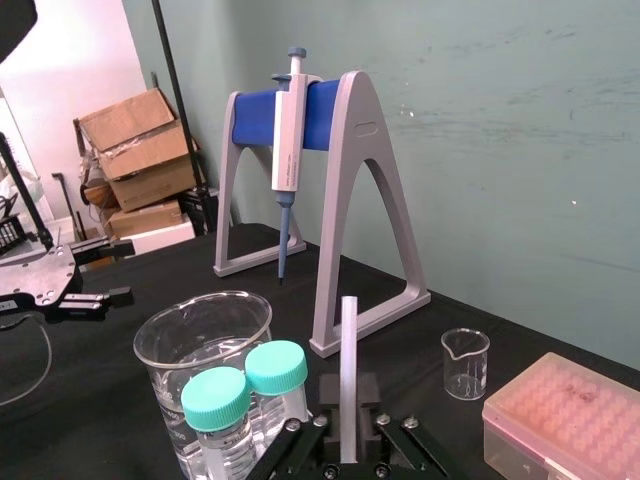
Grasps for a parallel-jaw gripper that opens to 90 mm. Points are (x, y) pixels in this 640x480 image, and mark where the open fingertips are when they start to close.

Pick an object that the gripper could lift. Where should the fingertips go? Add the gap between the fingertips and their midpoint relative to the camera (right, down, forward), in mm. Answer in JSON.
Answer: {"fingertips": [[429, 365], [501, 372]], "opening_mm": 60, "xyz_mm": [124, 108, 345]}

